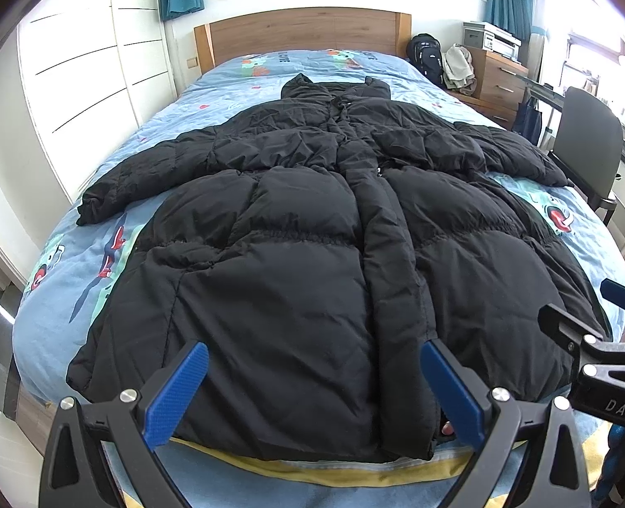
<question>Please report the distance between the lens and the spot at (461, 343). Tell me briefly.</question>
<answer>Estimated at 16cm.</answer>
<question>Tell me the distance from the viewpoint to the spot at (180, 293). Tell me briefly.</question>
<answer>It's roughly 19cm from the lens.</answer>
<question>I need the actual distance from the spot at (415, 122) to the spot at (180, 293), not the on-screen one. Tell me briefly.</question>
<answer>Roughly 52cm.</answer>
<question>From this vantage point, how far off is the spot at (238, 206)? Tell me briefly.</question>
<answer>About 24cm.</answer>
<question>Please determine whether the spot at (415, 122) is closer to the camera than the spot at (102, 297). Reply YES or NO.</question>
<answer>NO.</answer>
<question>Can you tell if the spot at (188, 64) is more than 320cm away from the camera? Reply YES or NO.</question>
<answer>NO.</answer>
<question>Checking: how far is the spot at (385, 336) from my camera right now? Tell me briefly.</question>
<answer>Around 16cm.</answer>
